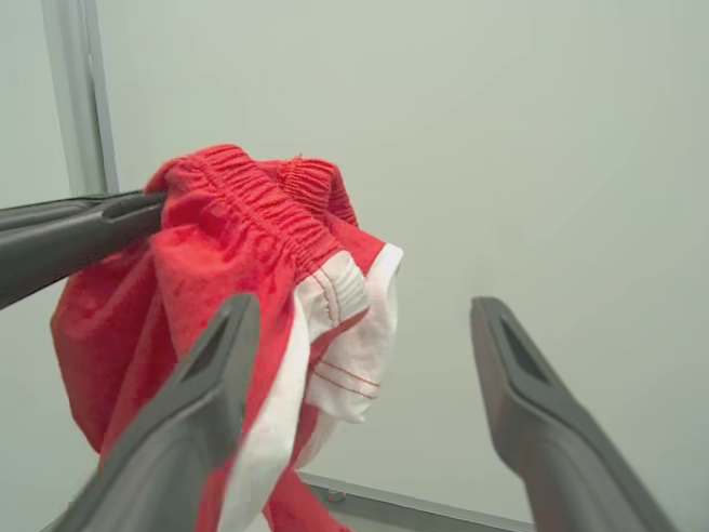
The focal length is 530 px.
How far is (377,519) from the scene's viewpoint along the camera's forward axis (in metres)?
0.90

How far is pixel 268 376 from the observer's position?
0.496 feet

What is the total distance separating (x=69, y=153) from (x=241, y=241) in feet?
2.40

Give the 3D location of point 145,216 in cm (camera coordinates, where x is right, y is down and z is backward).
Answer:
(-7.8, -1.8, -19.6)

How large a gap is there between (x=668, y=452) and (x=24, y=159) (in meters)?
0.94

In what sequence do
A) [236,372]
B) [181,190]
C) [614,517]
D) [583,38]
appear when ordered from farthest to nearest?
[583,38], [181,190], [236,372], [614,517]

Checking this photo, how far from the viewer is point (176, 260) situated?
0.17 m

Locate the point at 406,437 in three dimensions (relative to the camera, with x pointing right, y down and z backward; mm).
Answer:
(81, 266, -818)

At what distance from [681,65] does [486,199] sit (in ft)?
0.85

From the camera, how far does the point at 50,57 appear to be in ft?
2.38

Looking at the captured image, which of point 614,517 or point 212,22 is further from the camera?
point 212,22

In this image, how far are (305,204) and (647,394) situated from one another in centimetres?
64.7

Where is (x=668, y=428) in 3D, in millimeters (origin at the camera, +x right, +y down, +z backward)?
(404, 210, -680)

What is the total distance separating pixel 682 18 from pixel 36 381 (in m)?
0.94

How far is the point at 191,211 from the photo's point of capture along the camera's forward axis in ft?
0.59

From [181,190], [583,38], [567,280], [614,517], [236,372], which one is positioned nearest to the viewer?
[614,517]

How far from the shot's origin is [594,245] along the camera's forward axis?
2.173 feet

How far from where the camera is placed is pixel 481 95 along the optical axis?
0.67 metres

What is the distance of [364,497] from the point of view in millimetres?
952

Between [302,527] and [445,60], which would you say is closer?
[302,527]

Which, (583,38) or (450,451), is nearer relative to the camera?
(583,38)

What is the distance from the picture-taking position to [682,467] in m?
0.68

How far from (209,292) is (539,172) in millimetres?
589
